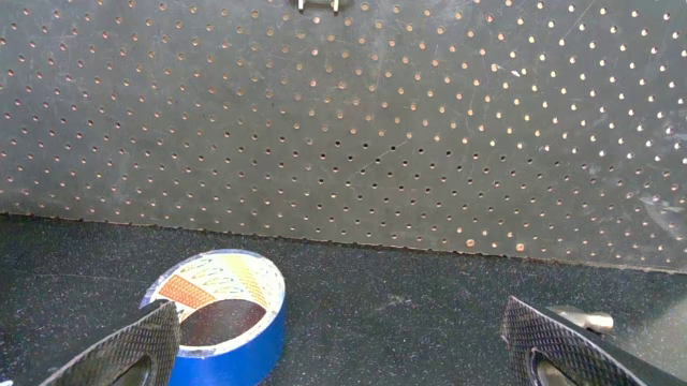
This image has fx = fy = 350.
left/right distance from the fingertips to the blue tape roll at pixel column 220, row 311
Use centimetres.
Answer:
left: 9.9 cm
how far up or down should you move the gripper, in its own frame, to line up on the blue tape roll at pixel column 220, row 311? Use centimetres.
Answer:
down: 13.9 cm
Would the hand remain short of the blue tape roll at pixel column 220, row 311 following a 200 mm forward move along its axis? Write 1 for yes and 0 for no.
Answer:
0
